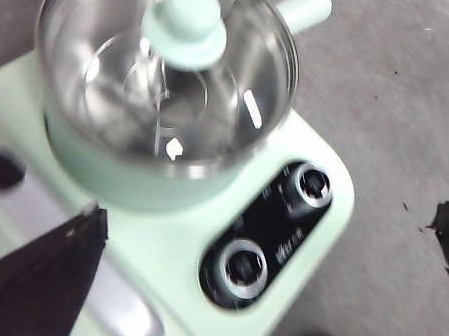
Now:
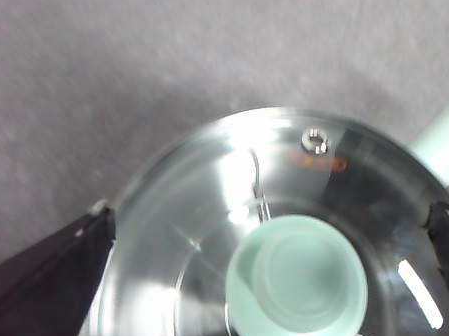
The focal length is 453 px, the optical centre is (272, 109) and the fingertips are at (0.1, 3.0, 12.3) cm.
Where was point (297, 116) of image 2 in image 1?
out of view
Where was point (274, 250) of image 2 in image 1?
out of view
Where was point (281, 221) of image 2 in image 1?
out of view
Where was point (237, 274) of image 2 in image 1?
[152, 15]
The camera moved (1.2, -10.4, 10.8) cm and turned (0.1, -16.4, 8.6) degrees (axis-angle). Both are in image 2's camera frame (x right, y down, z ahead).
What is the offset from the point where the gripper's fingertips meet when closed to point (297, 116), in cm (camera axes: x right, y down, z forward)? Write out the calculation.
Same point in image 1: out of view, so can't triangulate
Estimated depth ≈ 20.8 cm
Right of the camera = (x - centre x) * depth / focal length = (297 - 272) * 20.8 / 453 = 1.1 cm
Down from the camera = (y - centre y) * depth / focal length = (116 - 109) * 20.8 / 453 = 0.3 cm
Offset = (right, down, depth) - fingertips = (1.1, 0.3, 20.8) - (0.1, 3.0, 12.3) = (1.0, -2.7, 8.5) cm
Between the fingers? no
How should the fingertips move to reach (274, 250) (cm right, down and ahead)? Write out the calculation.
Same point in image 1: out of view, so can't triangulate
Estimated depth ≈ 14.2 cm
Right of the camera = (x - centre x) * depth / focal length = (274 - 272) * 14.2 / 453 = 0.1 cm
Down from the camera = (y - centre y) * depth / focal length = (250 - 109) * 14.2 / 453 = 4.4 cm
Offset = (right, down, depth) - fingertips = (0.1, 4.4, 14.2) - (0.1, 3.0, 12.3) = (0.0, 1.4, 1.9) cm
Between the fingers? no
